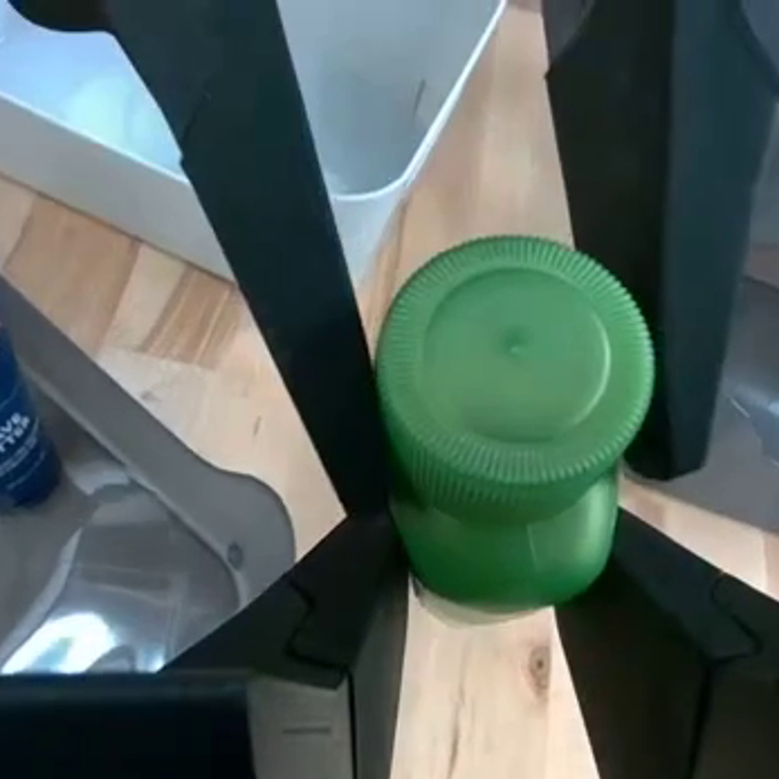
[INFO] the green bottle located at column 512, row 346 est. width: 20 mm.
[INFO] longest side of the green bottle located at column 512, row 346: 37 mm.
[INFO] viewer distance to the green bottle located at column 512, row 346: 59 mm.
